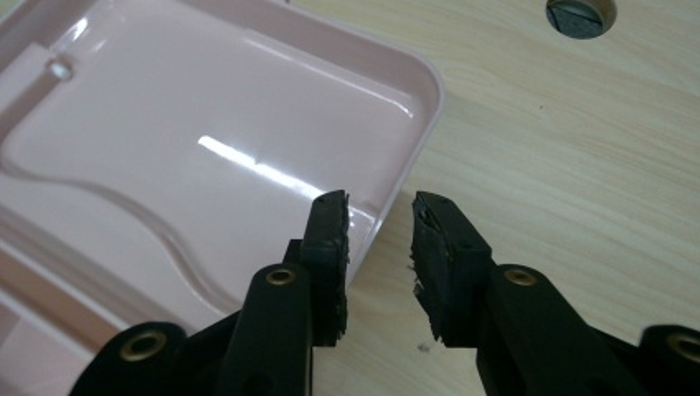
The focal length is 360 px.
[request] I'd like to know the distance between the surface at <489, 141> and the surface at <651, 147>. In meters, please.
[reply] 0.105 m
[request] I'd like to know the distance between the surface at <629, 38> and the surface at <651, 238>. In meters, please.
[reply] 0.145 m
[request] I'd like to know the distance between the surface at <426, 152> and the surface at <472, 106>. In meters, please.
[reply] 0.049 m
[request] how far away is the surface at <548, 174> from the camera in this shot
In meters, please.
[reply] 0.243 m
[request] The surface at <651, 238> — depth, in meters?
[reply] 0.227 m
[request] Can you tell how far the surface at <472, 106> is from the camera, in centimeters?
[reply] 25.9 cm
